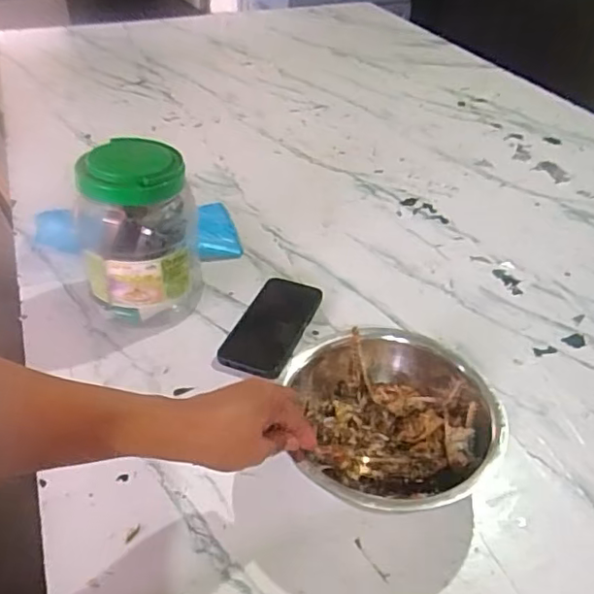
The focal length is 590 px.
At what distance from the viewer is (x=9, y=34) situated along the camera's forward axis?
1.747 m

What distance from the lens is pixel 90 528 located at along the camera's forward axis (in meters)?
0.526

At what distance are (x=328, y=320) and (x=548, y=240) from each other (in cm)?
42.2

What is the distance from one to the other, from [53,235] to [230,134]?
20.76 inches

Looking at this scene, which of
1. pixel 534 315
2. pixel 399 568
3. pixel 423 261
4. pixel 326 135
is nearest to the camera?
pixel 399 568

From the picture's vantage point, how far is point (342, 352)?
0.637 m

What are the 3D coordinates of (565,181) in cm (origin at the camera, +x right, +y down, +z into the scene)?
(50.5, -21.6, 110.6)

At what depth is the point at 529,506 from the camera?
562 mm

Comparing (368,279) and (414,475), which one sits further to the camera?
(368,279)

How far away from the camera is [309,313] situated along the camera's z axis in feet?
2.526

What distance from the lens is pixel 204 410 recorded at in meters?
0.437

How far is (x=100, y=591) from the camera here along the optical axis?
1.593ft

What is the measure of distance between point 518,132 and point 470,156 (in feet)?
0.752

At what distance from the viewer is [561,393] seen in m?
0.677

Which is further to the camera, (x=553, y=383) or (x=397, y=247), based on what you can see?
(x=397, y=247)

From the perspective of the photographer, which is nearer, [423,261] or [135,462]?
[135,462]

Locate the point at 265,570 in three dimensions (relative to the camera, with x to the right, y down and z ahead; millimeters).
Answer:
(-27, 235, 506)

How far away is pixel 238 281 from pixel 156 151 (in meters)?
0.216

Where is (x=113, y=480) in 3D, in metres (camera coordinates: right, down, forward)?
(-0.177, 0.177, 0.564)

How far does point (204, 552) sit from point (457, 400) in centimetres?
28.9

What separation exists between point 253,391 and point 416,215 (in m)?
0.602

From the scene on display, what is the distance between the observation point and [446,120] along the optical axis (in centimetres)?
134.7

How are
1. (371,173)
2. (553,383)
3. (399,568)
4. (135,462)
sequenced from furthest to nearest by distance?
(371,173) → (553,383) → (135,462) → (399,568)
